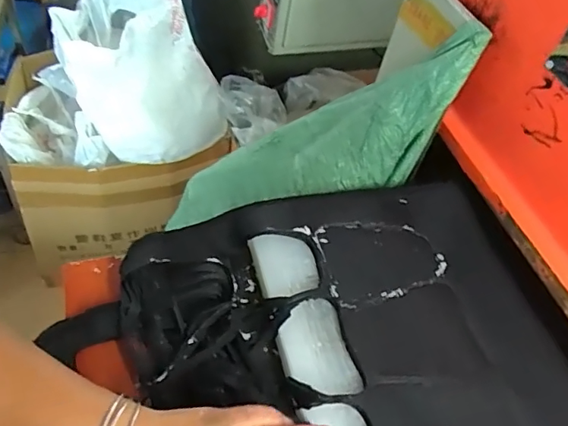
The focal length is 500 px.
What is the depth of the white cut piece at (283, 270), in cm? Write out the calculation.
Edge pixels: (273, 234), (291, 296)
Actual size: about 7.8 cm
Size in pixels = sqrt((291 - 273)^2 + (296 - 234)^2) = 65 px
Distance from the camera = focal length * actual size / size in pixels = 500 * 7.8 / 65 = 60.0 cm
